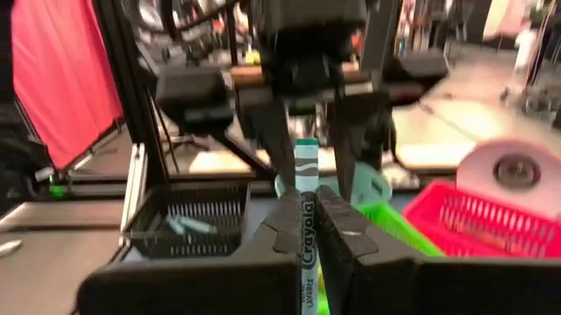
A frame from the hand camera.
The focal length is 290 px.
To line up with the gripper, the green basket @ 380,213 must be moved to the left in this image.
the green basket @ 380,213 is the destination; in depth from the camera, the teal crayon @ 307,150 goes farther
In image terms, the vertical direction the teal crayon @ 307,150 must move to reach the green basket @ 380,213 is down.
